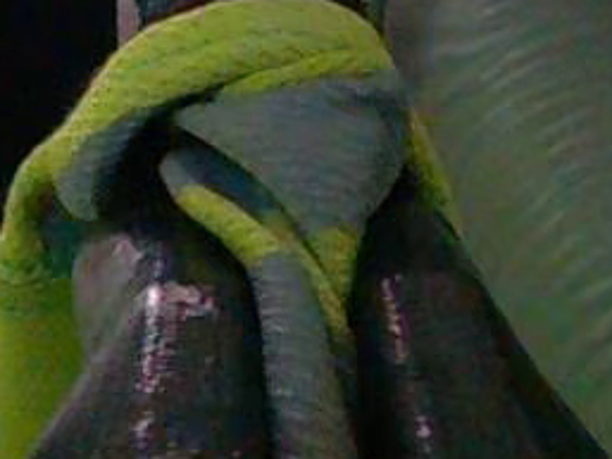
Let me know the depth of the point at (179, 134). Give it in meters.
That's 0.074 m.
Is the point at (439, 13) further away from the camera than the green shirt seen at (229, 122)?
Yes
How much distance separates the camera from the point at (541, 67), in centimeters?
The point at (541, 67) sits about 67.1 cm away.
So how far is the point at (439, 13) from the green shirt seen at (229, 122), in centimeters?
Somewhere around 73.6 cm.
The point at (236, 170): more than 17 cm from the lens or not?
No
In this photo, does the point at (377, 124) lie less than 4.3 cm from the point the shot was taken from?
No
